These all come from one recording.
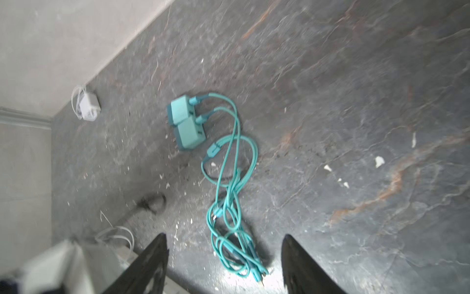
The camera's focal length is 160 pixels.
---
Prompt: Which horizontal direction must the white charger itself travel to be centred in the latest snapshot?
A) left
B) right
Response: B

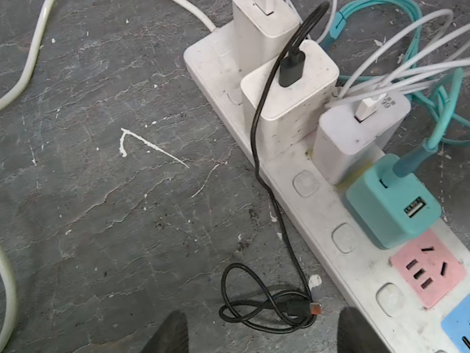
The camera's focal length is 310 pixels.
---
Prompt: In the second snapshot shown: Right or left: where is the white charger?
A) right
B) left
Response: A

